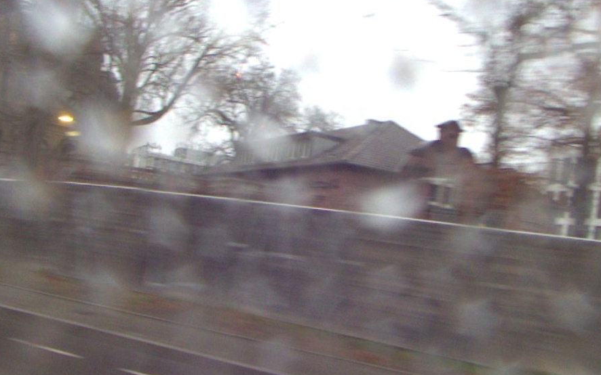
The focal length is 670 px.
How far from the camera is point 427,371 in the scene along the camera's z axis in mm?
9776

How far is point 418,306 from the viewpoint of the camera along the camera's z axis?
10.9 metres

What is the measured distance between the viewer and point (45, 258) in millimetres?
15276

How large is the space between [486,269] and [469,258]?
1.05 ft

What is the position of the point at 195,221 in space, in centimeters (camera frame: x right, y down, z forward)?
(-211, 67, 1336)

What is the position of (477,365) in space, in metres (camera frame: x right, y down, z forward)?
(2.75, 2.67, 10.26)

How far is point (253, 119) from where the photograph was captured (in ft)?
196

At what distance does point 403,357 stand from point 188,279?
4.82 meters

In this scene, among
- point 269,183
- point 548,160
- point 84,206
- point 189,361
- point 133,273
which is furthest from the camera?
point 269,183

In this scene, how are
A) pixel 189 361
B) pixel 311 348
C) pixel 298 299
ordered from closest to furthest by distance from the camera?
pixel 189 361 → pixel 311 348 → pixel 298 299

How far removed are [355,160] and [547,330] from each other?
29.7m

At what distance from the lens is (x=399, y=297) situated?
11.0 metres

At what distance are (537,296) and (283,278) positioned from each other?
4.44 meters

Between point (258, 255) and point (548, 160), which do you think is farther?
point (548, 160)

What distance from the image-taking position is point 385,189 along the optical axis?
4049 cm

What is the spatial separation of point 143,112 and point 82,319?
158ft

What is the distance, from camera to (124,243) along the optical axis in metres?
14.2

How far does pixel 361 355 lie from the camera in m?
10.6

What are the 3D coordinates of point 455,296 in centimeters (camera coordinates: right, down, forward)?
(246, 168, 1059)

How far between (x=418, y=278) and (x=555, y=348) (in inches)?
91.0

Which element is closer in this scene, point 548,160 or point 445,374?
point 445,374

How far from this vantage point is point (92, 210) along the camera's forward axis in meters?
14.7

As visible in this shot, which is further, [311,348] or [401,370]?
[311,348]
